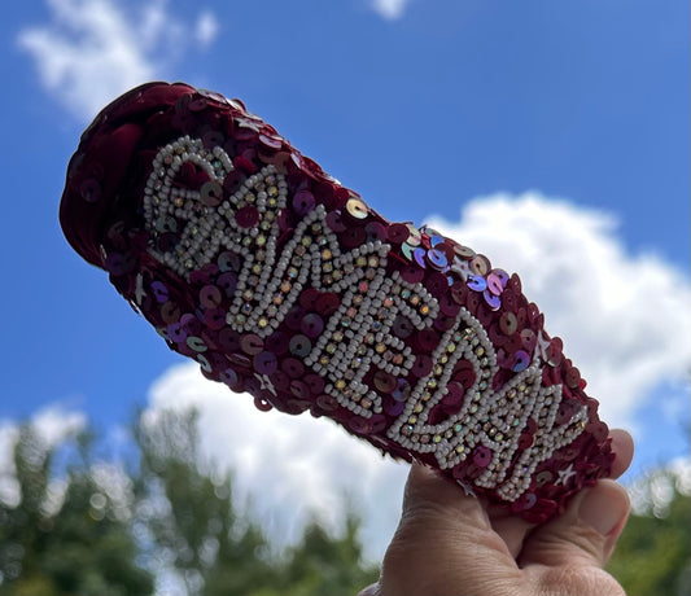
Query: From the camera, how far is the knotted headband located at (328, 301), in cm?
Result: 27.5 centimetres
